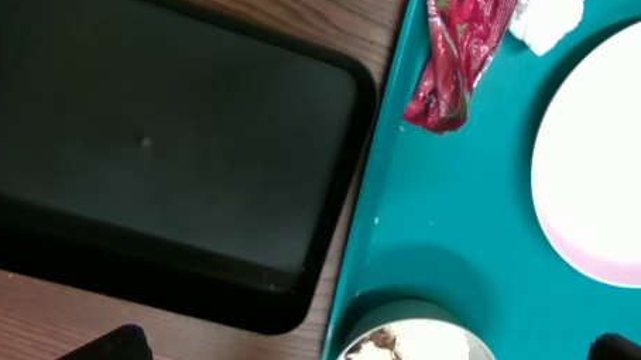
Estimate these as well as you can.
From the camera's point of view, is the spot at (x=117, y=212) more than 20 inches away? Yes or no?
No
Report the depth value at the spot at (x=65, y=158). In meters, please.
Approximately 0.319 meters
